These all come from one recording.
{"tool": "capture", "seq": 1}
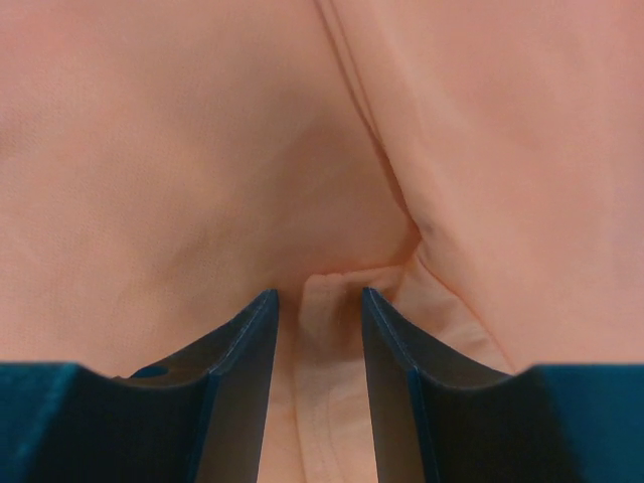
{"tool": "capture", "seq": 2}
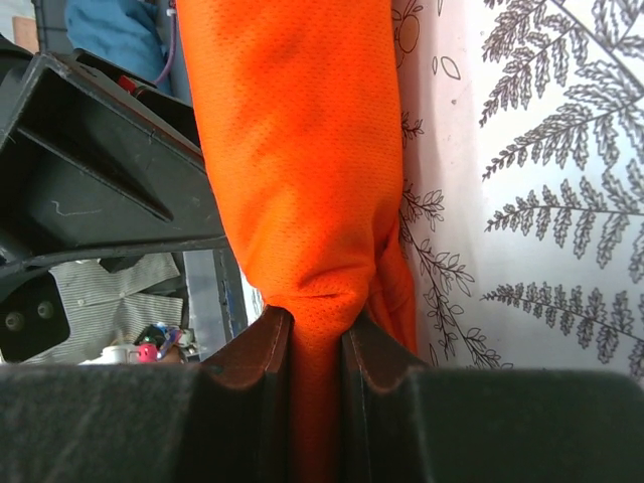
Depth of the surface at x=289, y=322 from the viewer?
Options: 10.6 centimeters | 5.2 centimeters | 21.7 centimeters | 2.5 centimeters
10.6 centimeters
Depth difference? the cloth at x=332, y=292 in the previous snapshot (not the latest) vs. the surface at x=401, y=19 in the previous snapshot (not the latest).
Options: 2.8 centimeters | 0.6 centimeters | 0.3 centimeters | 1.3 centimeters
2.8 centimeters
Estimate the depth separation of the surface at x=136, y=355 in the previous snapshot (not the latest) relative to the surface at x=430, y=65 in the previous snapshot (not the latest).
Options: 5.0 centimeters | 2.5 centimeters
2.5 centimeters
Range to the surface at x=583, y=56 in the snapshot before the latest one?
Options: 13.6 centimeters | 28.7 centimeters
13.6 centimeters
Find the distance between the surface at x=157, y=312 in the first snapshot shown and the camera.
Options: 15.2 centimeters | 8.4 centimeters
15.2 centimeters
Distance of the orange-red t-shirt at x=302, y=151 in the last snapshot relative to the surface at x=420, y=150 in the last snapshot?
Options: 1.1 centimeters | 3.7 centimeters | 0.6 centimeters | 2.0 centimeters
3.7 centimeters
